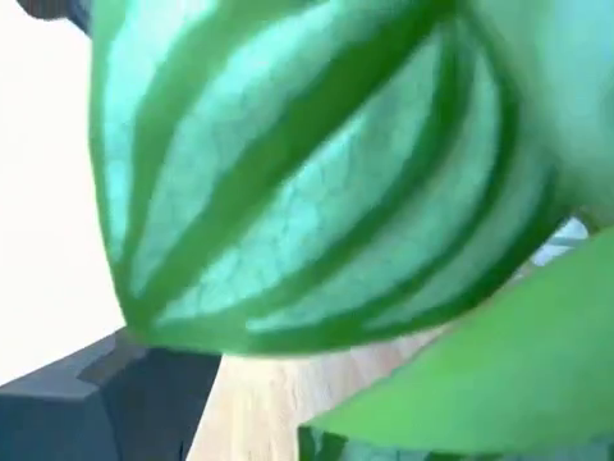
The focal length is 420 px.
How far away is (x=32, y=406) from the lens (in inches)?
1.86

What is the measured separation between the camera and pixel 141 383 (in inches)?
2.66

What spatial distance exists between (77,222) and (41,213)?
0.079 feet

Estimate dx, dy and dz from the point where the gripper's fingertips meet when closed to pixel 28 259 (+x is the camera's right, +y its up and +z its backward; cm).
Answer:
(-19.7, 0.0, -16.9)

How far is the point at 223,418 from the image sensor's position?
0.836ft

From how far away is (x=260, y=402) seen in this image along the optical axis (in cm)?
26.3

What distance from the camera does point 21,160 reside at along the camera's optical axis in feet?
1.016

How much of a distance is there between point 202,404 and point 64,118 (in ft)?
1.054

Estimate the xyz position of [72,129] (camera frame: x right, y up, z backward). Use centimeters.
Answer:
(-18.2, 7.8, -33.0)

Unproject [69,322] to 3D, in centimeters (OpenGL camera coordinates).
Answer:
(-14.8, -5.7, -26.5)

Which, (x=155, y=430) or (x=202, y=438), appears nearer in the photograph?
(x=155, y=430)

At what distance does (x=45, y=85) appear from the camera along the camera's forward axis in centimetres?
34.5

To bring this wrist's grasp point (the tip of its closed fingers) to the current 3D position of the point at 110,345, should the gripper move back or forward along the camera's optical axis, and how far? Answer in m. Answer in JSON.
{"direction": "back", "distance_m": 0.037}

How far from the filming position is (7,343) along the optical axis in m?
0.252

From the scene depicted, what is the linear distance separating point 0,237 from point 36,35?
0.646 ft

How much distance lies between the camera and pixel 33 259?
27.8 cm

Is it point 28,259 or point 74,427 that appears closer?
point 74,427

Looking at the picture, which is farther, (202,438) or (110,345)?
(202,438)

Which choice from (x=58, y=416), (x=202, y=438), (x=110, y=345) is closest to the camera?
(x=58, y=416)

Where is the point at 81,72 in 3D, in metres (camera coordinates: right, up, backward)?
(-0.191, 0.134, -0.358)

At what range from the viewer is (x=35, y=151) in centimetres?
31.5

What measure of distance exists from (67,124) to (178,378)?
31.9cm

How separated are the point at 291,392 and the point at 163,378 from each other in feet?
0.691

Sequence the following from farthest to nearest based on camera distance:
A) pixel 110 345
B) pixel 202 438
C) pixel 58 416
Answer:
pixel 202 438, pixel 110 345, pixel 58 416

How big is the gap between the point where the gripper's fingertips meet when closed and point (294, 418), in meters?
0.185

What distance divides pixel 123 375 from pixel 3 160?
1.043ft
